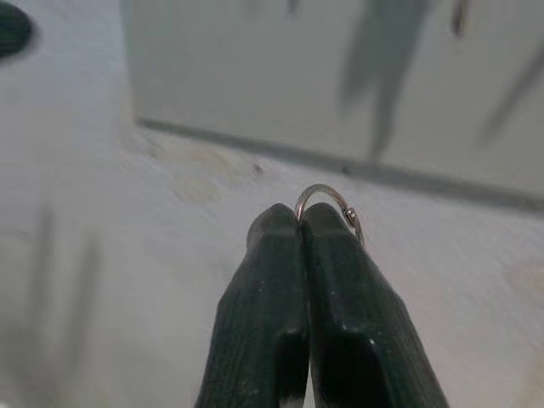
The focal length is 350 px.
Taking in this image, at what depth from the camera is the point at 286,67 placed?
0.160 metres

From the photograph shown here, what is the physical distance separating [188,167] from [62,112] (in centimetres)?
11.0

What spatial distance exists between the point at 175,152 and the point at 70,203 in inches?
5.61

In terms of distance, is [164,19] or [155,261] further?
[155,261]

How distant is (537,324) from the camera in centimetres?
16.8

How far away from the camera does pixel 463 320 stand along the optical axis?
18.5cm

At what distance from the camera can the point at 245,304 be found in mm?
60

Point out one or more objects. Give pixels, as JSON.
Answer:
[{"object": "key ring", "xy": [327, 200]}]

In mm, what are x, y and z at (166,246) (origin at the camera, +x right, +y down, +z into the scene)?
(-82, 37, 270)

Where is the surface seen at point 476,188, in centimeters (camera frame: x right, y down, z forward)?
(9.0, -0.5, 14.9)

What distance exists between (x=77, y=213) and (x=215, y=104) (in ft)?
0.628

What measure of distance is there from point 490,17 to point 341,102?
0.201 feet

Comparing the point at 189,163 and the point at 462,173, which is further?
the point at 189,163

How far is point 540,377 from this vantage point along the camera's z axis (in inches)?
7.07

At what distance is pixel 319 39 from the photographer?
0.148 m

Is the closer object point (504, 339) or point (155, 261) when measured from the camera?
point (504, 339)

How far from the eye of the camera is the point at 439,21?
127 millimetres

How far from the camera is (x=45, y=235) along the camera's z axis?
13.58 inches
